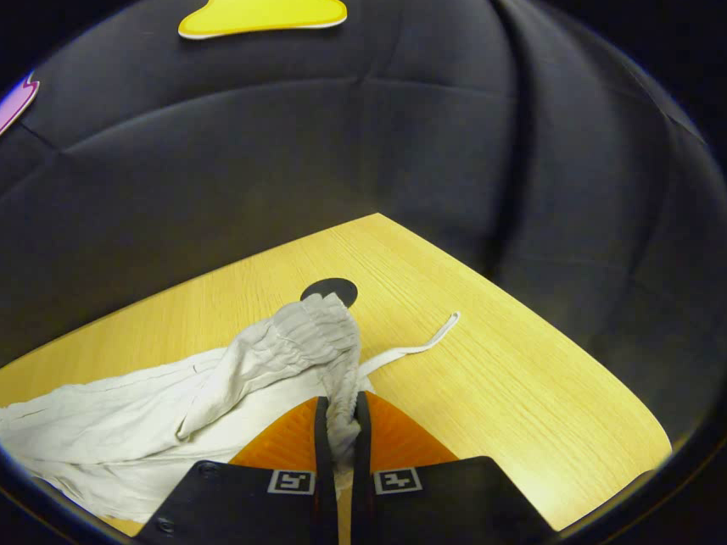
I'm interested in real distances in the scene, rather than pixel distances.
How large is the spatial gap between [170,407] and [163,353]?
0.106 m

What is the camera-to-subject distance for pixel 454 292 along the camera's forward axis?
27.1 cm

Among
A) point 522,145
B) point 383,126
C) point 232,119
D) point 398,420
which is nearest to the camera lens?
point 398,420

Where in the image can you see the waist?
(310, 333)

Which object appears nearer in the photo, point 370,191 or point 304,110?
point 304,110

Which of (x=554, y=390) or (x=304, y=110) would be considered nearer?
(x=554, y=390)

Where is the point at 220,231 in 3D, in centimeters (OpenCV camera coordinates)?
(-16.7, -5.6, 28.6)

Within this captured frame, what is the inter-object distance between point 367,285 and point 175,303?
0.246m

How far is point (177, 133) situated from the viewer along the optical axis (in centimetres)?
17.5

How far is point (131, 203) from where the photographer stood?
19.1 centimetres

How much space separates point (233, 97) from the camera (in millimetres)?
179

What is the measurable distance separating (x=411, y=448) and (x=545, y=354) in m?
0.185

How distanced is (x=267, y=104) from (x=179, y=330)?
0.946 feet

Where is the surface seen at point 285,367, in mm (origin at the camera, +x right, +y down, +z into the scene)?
(-54, 77, 176)

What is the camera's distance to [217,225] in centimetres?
27.7

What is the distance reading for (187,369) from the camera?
17.7 cm

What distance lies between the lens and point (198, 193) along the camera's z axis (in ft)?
0.763

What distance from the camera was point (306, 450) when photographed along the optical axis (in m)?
0.073
